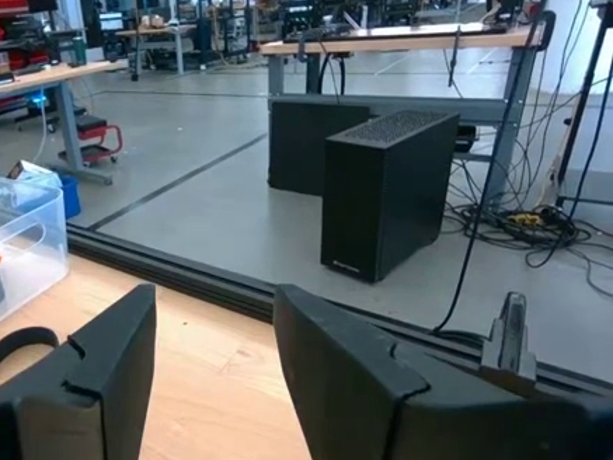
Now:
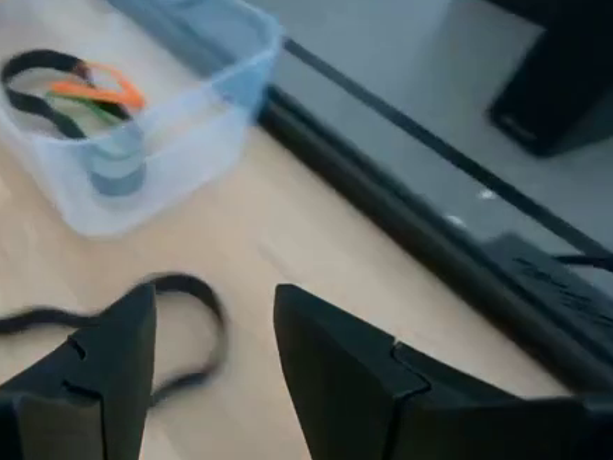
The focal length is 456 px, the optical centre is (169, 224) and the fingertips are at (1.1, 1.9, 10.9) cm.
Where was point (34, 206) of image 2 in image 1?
out of view
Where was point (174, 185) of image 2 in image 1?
[24, 296]
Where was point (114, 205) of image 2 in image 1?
out of view
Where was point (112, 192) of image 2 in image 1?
out of view
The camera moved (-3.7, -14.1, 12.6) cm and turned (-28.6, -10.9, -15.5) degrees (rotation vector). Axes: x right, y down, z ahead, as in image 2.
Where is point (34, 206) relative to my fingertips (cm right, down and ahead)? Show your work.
In image 1: out of view, so can't triangulate
Depth by eye ≈ 26.2 cm
Right of the camera = (x - centre x) × depth / focal length = (34 - 169) × 26.2 / 456 = -7.8 cm
Down from the camera = (y - centre y) × depth / focal length = (206 - 224) × 26.2 / 456 = -1.0 cm
Offset = (right, down, depth) - fingertips = (-7.8, -1.0, 26.2) - (1.1, 1.9, 10.9) = (-8.9, -2.9, 15.3) cm
Would the fingertips close on that exact spot? no
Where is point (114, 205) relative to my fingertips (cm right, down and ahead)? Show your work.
In image 1: out of view, so can't triangulate
Depth by eye ≈ 22.6 cm
Right of the camera = (x - centre x) × depth / focal length = (114 - 169) × 22.6 / 456 = -2.7 cm
Down from the camera = (y - centre y) × depth / focal length = (205 - 224) × 22.6 / 456 = -0.9 cm
Offset = (right, down, depth) - fingertips = (-2.7, -0.9, 22.6) - (1.1, 1.9, 10.9) = (-3.8, -2.8, 11.7) cm
Would the fingertips close on that exact spot? no
